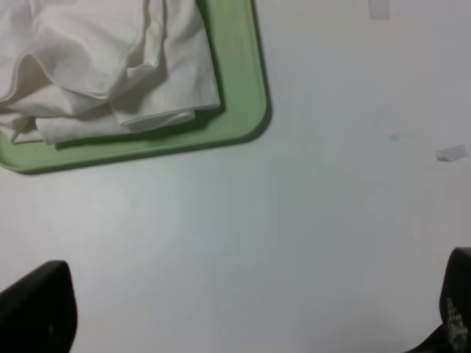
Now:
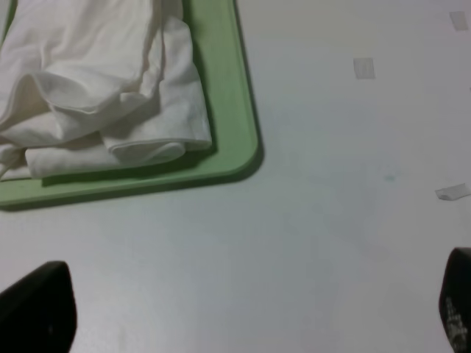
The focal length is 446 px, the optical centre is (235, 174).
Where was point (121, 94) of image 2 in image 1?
[128, 70]
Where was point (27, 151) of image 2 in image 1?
[37, 120]
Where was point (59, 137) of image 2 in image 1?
[69, 111]
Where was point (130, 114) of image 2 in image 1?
[138, 84]
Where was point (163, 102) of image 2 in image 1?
[169, 66]
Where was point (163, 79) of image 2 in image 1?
[166, 36]
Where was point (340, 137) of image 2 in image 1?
[348, 95]
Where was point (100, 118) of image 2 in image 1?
[110, 97]
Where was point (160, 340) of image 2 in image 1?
[187, 297]
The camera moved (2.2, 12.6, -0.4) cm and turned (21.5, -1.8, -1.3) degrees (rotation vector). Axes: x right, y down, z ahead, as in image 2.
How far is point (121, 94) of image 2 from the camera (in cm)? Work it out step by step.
Match in image 1: (128, 70)
Lens distortion: small
With the camera's turn undone = (128, 70) rotated by (-21.5, 1.8, 1.3) degrees = (145, 238)
Parallax in y = 238 - 94 = 144 px
Pixels from centre = 238 - 174 = 64 px
Depth = (focal length × move down - pixels from centre × move ahead) / parallax = (446 × 12.6 - 64 × (-0.4)) / 144 = (5619.6 - (-25.6)) / 144 = 5645.2 / 144 = 39.2 cm
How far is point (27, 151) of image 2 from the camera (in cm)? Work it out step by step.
Match in image 1: (37, 120)
Lens distortion: small
With the camera's turn undone = (37, 120) rotated by (-21.5, 1.8, 1.3) degrees = (49, 285)
Parallax in y = 285 - 151 = 134 px
Pixels from centre = 285 - 174 = 111 px
Depth = (focal length × move down - pixels from centre × move ahead) / parallax = (446 × 12.6 - 111 × (-0.4)) / 134 = (5619.6 - (-44.4)) / 134 = 5664 / 134 = 42.3 cm
